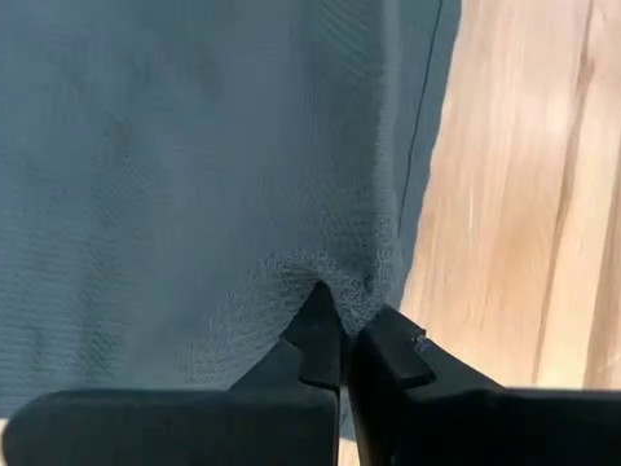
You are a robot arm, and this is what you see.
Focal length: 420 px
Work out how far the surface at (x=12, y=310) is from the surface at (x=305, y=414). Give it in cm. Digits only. 17.0
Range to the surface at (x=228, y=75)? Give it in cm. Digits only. 18.0
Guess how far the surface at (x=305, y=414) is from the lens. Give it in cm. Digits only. 3.5
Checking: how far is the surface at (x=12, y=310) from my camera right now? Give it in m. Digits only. 0.159
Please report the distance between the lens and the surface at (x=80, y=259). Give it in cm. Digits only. 16.8
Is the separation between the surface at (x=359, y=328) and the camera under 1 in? no
